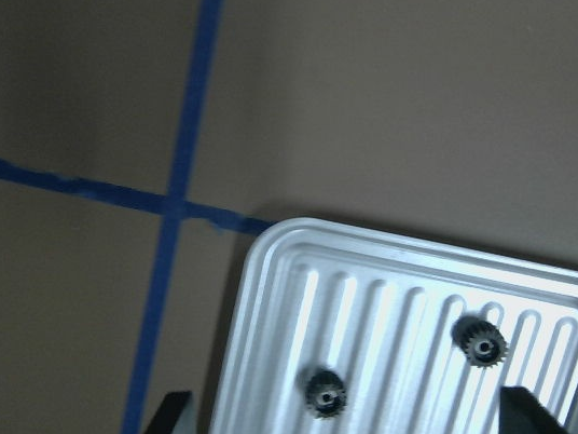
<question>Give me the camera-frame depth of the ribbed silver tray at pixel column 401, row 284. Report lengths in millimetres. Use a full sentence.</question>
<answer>From where the picture was taken, the ribbed silver tray at pixel column 401, row 284 is about 250 mm away.</answer>
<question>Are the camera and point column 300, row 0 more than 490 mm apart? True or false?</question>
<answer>false</answer>
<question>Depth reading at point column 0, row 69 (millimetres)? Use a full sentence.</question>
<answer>Measured from the camera, point column 0, row 69 is 240 mm away.</answer>
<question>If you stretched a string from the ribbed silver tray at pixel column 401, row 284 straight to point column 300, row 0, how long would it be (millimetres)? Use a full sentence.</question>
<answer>Point column 300, row 0 lies at a distance from the ribbed silver tray at pixel column 401, row 284 of about 145 mm.</answer>
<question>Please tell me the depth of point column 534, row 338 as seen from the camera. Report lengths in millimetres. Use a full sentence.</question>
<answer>The distance from the camera to point column 534, row 338 is 254 mm.</answer>
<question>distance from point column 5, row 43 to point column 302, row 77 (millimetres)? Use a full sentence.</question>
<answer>A string stretched from point column 5, row 43 to point column 302, row 77 would measure 139 mm.</answer>
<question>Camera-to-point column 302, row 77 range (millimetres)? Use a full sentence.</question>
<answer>Seen from the camera, point column 302, row 77 lies at a depth of 238 mm.</answer>
